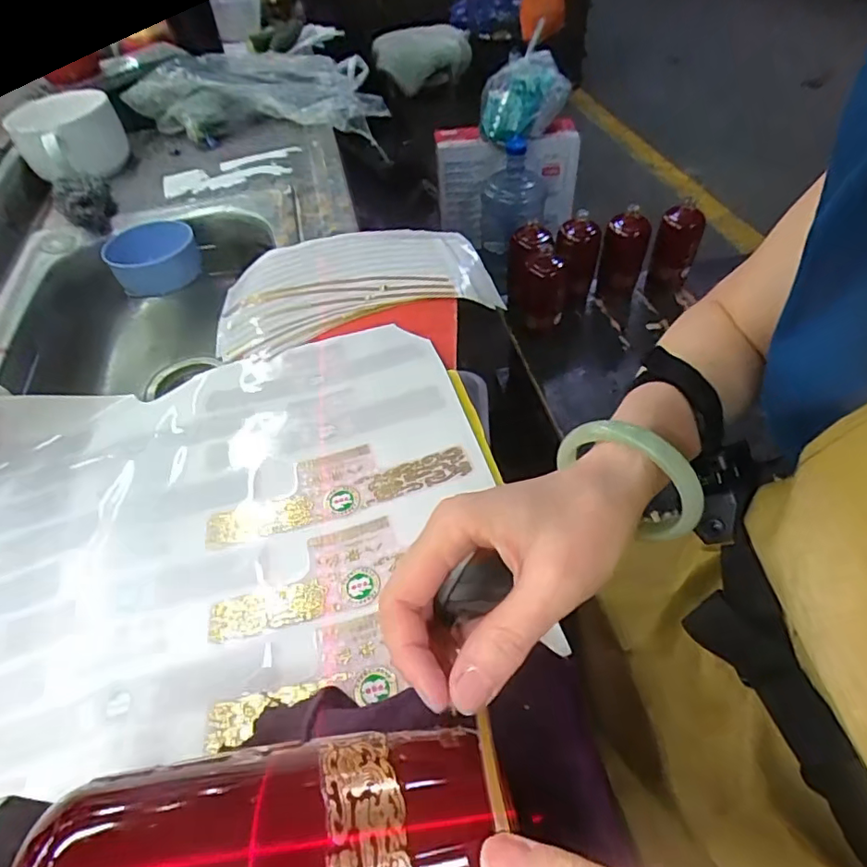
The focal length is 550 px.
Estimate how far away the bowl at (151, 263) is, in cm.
70.2
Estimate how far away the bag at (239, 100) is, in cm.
87.9
